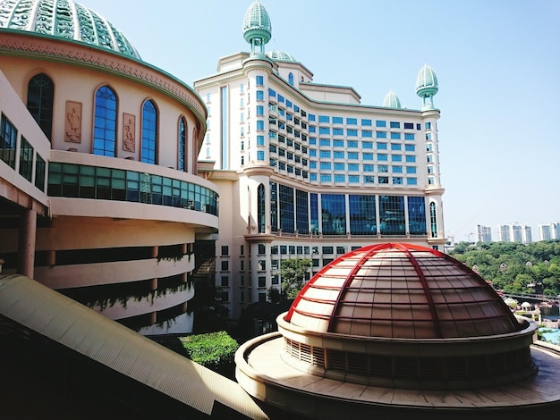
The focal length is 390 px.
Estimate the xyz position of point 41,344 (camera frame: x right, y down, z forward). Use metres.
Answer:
(-7.71, 4.35, 12.70)

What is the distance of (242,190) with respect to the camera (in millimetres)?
55438

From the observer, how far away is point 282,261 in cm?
5759

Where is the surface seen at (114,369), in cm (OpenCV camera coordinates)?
(-545, 528, 1298)

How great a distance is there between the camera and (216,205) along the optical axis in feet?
121

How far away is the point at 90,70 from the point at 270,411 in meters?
24.5

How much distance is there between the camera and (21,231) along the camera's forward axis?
62.7 feet

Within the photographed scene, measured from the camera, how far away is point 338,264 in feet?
63.5

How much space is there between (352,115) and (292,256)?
30.9m

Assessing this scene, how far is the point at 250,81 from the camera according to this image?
57.2m

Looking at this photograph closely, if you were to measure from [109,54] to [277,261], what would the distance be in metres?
36.4

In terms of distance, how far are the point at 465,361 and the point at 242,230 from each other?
42.1 m

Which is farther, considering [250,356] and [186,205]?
[186,205]

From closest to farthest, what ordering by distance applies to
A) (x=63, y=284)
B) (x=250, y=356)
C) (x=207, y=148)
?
(x=250, y=356) < (x=63, y=284) < (x=207, y=148)

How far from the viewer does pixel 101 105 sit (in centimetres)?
2775

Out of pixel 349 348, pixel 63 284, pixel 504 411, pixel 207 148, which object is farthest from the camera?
pixel 207 148

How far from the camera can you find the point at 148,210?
87.3ft

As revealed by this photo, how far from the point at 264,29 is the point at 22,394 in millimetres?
58492

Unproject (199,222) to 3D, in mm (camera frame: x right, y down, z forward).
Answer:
(-6549, 988, 32125)

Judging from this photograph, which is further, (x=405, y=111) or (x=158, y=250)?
(x=405, y=111)

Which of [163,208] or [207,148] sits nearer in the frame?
[163,208]

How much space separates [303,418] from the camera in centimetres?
1428

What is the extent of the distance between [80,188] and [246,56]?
47933 millimetres
